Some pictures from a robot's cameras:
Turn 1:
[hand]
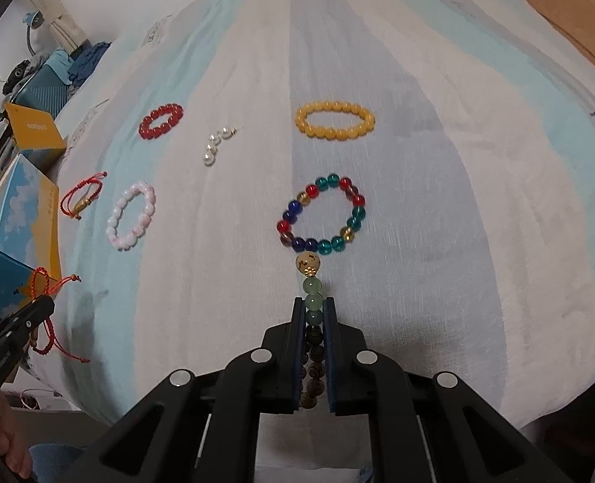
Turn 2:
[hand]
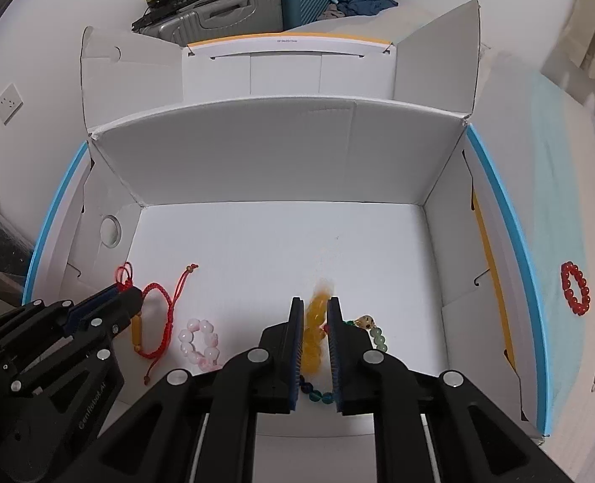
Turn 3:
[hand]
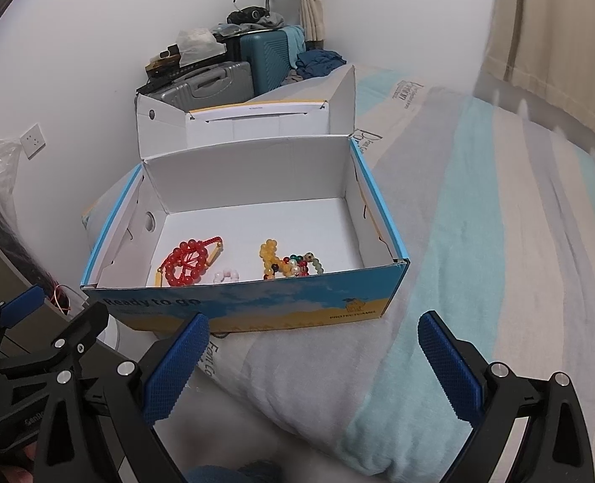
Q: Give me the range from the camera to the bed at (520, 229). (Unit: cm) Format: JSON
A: {"answer_cm": 37.2}
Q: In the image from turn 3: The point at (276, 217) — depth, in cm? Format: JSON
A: {"answer_cm": 41.5}
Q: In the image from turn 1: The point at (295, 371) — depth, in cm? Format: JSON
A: {"answer_cm": 7.0}
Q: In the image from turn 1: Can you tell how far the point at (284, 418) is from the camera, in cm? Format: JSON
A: {"answer_cm": 14.0}
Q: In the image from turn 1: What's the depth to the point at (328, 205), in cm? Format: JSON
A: {"answer_cm": 19.3}
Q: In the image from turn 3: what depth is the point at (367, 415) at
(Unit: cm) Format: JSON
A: {"answer_cm": 22.3}
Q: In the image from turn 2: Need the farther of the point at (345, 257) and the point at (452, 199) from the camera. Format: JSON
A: {"answer": "point at (345, 257)"}
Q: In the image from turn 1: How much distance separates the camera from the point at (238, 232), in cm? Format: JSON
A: {"answer_cm": 19.8}
